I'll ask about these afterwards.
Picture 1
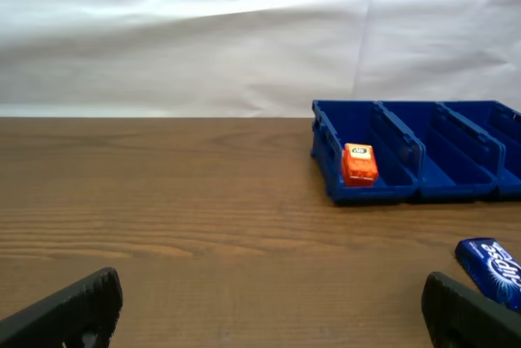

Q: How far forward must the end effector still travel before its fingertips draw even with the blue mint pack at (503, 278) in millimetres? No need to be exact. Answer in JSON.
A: {"estimate_mm": 144}
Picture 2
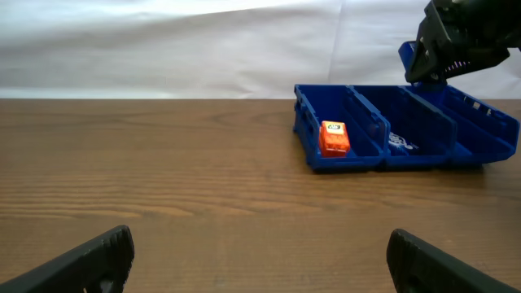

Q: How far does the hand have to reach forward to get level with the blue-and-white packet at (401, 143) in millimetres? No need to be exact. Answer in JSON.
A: {"estimate_mm": 323}
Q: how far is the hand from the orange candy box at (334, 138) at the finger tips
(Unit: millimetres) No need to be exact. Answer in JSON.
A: {"estimate_mm": 315}
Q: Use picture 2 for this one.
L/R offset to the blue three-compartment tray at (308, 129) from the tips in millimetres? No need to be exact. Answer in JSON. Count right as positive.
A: {"right_mm": 61}
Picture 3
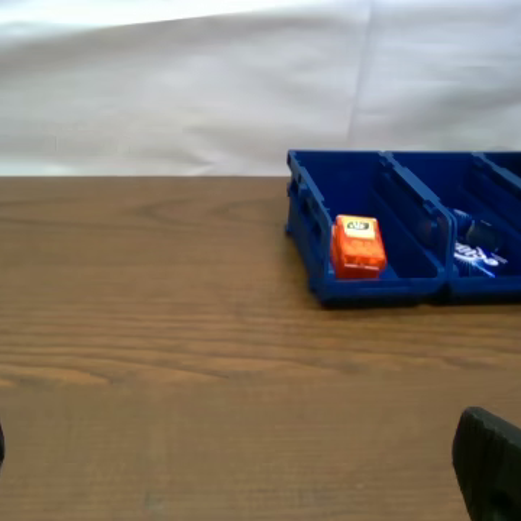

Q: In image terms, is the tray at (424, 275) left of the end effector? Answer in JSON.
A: {"estimate": false}
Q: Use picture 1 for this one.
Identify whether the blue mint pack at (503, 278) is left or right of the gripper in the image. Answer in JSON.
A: {"estimate": "right"}
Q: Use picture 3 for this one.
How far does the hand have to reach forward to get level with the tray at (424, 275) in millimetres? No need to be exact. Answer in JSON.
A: {"estimate_mm": 276}
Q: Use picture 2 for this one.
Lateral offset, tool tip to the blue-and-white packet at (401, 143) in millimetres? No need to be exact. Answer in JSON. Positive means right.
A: {"right_mm": 214}
